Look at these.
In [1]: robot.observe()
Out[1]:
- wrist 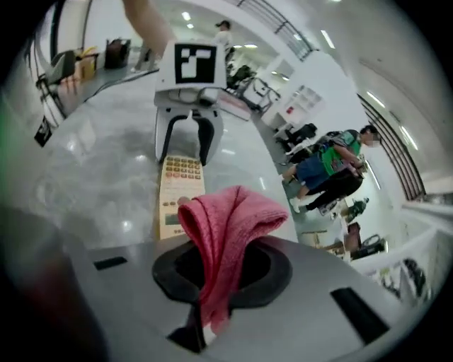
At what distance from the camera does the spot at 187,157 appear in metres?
around 0.198 metres
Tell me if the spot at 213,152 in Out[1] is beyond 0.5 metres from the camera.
no
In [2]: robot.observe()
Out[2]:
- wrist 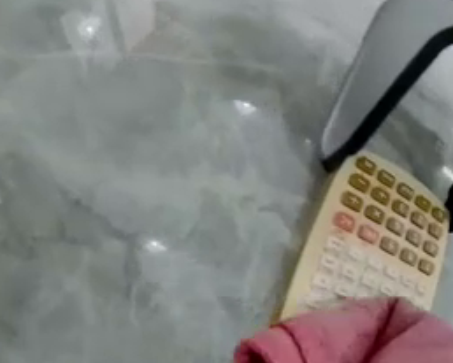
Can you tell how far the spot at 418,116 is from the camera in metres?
around 0.156 metres
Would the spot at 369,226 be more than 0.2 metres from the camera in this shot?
no
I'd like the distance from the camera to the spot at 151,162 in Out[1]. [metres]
around 0.169 metres
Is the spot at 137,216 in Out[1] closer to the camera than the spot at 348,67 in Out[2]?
yes
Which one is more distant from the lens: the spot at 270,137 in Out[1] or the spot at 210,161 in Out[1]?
the spot at 270,137 in Out[1]
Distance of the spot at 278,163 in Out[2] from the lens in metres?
around 0.133 metres
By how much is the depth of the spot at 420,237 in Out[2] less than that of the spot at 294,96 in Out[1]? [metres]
2.556 metres
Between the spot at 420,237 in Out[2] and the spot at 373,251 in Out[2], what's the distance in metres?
around 0.030 metres
